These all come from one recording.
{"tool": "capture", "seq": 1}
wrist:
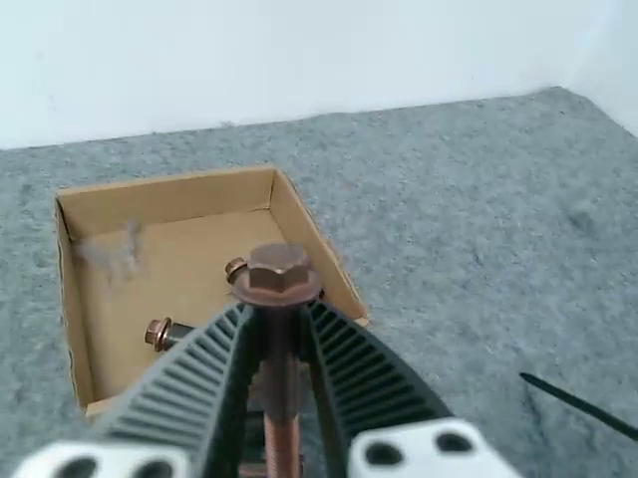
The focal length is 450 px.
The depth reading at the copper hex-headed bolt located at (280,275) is 11.4 cm.
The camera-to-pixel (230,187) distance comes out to 34.9 cm.
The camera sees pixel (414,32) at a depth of 48.3 cm.
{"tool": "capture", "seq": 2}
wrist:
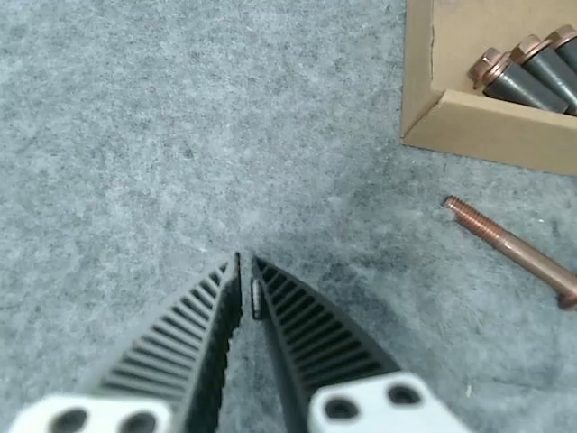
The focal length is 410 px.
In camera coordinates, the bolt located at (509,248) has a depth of 16.5 cm.
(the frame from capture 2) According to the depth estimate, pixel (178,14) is 19.6 cm from the camera.
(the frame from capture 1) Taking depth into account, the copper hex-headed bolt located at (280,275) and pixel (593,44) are 71.0 cm apart.
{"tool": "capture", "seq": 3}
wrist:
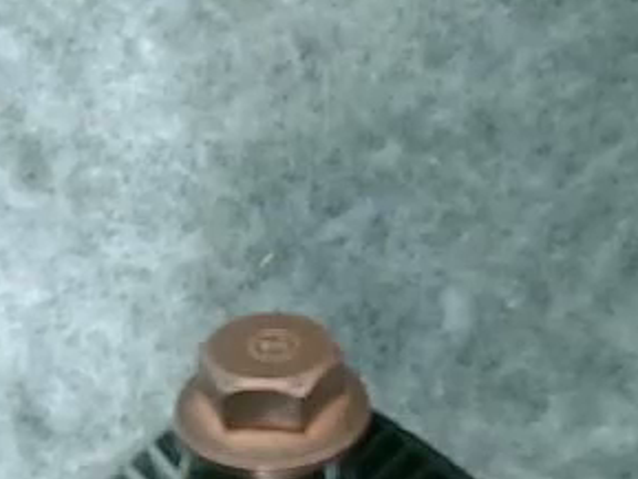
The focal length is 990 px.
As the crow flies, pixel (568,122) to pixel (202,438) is 6.0 cm.
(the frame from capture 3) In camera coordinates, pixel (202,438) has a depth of 10.9 cm.
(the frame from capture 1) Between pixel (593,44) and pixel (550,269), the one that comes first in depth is pixel (550,269).
